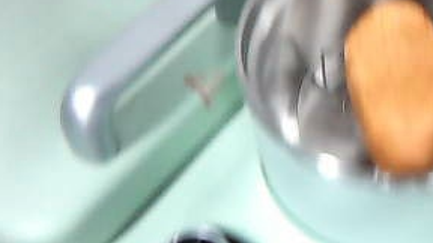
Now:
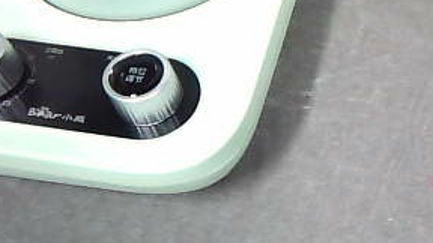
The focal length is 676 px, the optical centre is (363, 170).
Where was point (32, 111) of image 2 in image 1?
out of view
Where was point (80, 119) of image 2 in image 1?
out of view
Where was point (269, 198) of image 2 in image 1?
out of view
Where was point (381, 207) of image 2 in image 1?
out of view
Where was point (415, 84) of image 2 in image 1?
out of view
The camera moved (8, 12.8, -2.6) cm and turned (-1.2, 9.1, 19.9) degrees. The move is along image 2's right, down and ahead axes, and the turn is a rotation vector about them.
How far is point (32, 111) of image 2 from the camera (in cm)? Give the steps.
Match in image 1: out of view, so can't triangulate
Depth by eye ≈ 33.9 cm
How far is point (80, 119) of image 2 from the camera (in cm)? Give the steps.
Match in image 1: out of view, so can't triangulate
Depth by eye ≈ 33.6 cm
